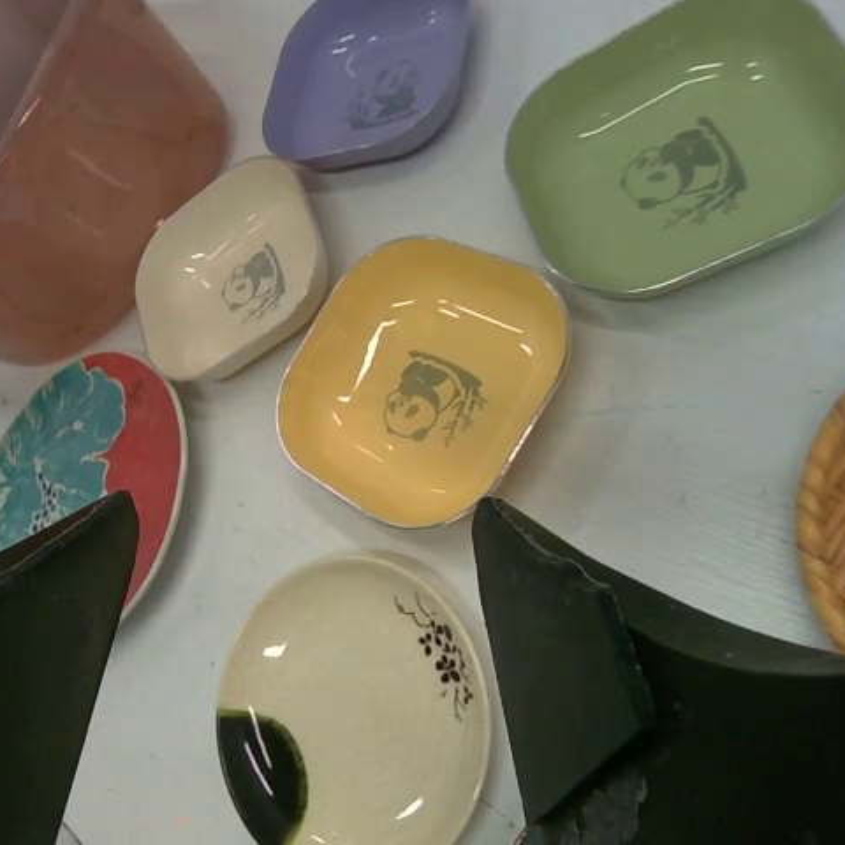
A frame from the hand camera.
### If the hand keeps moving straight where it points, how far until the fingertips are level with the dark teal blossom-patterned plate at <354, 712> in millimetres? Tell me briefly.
Estimated 27 millimetres.

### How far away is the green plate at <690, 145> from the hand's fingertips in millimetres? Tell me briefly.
312 millimetres.

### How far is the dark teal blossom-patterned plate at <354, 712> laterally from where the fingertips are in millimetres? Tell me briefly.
17 millimetres right, roughly.

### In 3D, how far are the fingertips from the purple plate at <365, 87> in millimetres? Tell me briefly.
Around 419 millimetres to the purple plate at <365, 87>.

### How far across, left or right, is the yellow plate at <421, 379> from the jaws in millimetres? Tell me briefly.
Maybe 54 millimetres right.

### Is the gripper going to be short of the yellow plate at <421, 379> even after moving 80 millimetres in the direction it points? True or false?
true

